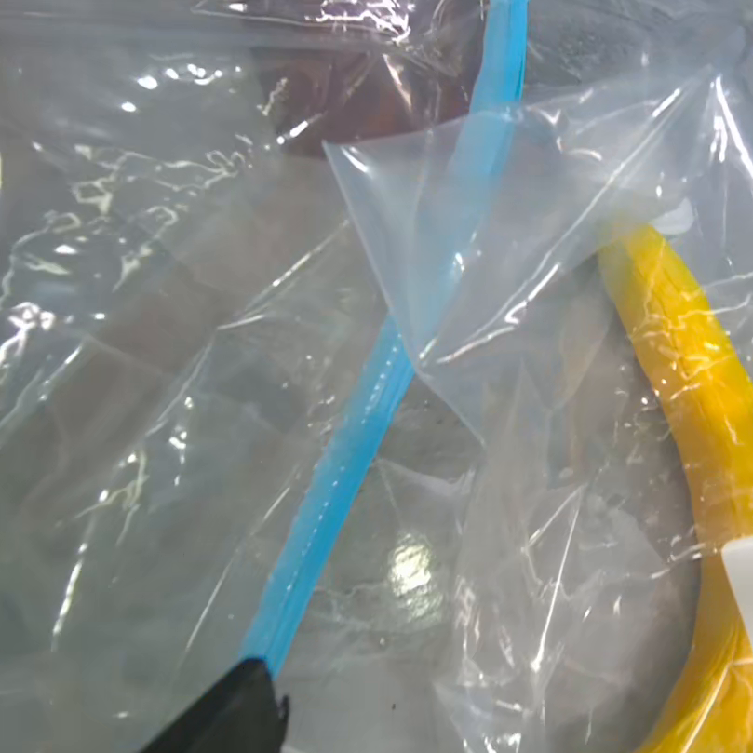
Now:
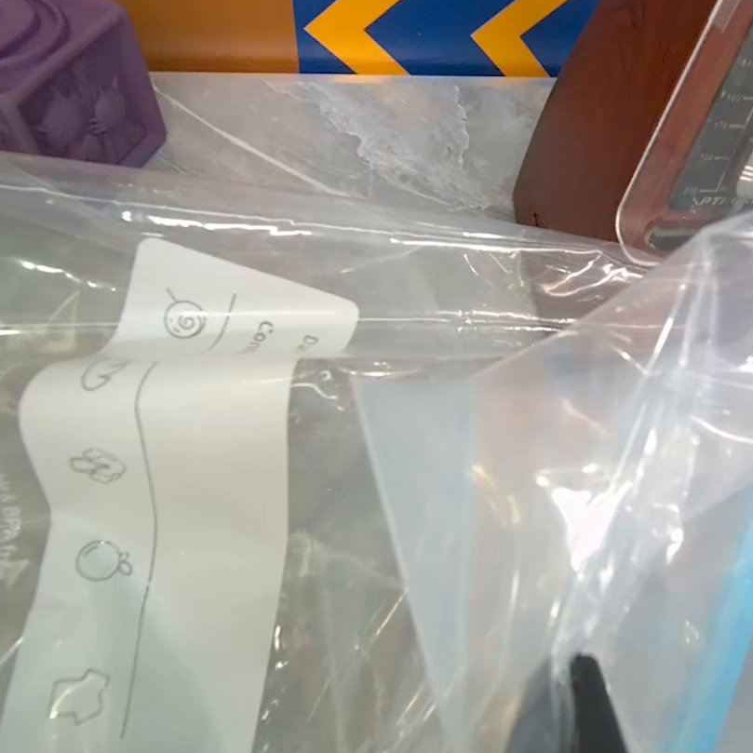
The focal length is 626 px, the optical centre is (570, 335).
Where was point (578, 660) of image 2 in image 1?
moved
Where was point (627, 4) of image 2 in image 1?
out of view
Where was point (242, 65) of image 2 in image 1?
out of view
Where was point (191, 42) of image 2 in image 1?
out of view
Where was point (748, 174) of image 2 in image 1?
out of view
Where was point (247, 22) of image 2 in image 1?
out of view
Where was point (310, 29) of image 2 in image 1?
out of view
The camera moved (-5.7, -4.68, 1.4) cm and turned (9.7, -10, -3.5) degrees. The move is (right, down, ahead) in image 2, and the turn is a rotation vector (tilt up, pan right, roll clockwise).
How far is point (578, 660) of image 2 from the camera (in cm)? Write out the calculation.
Same point in image 1: it moved, so can't triangulate
Estimated depth ≈ 9.1 cm
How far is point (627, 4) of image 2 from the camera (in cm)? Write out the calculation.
Same point in image 1: out of view, so can't triangulate
Estimated depth ≈ 19.2 cm
